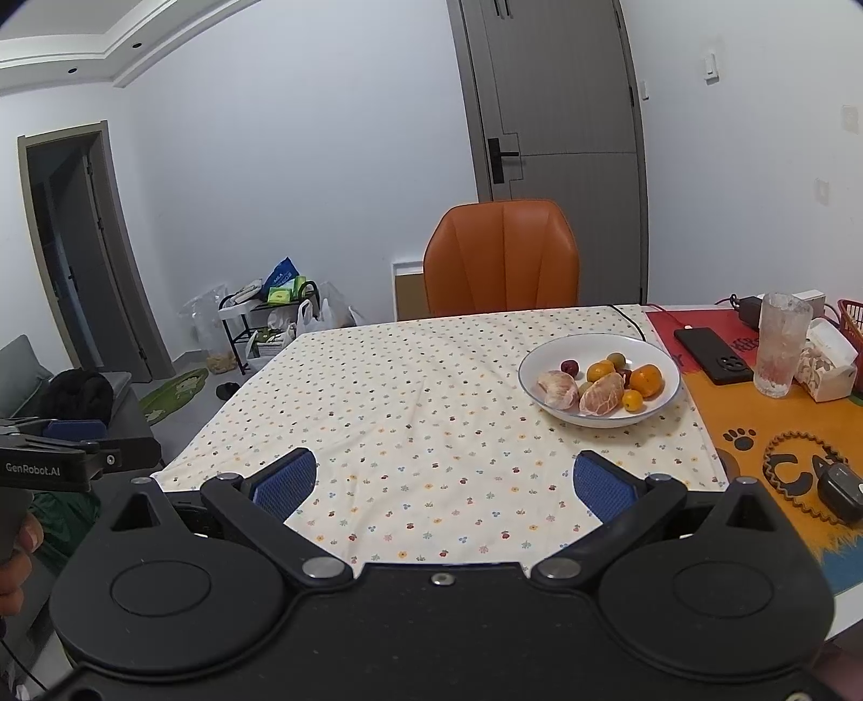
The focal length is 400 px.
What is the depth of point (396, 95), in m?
1.774
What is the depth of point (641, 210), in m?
1.852
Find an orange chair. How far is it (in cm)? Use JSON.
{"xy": [502, 259], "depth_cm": 124.1}
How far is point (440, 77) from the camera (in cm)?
170.0
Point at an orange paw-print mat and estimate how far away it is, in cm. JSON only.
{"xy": [766, 426], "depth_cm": 36.9}
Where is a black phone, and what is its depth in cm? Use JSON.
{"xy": [712, 355], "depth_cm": 51.4}
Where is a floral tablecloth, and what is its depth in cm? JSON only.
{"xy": [421, 410], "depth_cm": 53.0}
